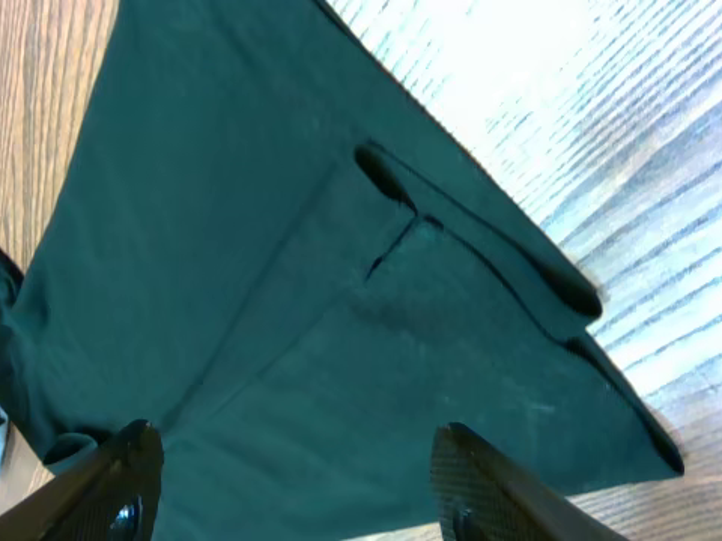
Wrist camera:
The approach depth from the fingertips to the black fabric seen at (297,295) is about 16.4 centimetres.
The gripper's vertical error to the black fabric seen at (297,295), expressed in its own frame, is 5.2 centimetres down.
